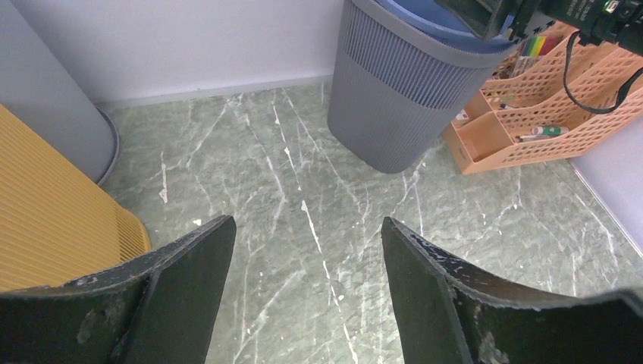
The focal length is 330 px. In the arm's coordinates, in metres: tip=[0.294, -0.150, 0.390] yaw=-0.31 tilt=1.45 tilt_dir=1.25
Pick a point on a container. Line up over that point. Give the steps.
Container: pixel (394, 98)
Where the gripper would land: (279, 334)
Offset right in the picture ~ 0.135 m
Offset up in the picture ~ 0.292 m
Picture right, in the arm's axes = (cos(yaw), sin(yaw)) = (cos(-0.31), sin(-0.31)) = (0.952, -0.305)
Picture up, in the arm's axes = (-sin(yaw), cos(yaw)) = (0.305, 0.952)
Move = offset right * picture right + offset up * picture up = 0.135 * (0.952, -0.305) + 0.292 * (0.305, 0.952) = (0.218, 0.237) m
New position = tip + move = (0.294, -0.150) + (0.218, 0.237) = (0.512, 0.087) m
Distance to move = sqrt(0.218**2 + 0.237**2) = 0.322 m
Lined up before moving (within 0.02 m)? 0.322 >= 0.02, so no
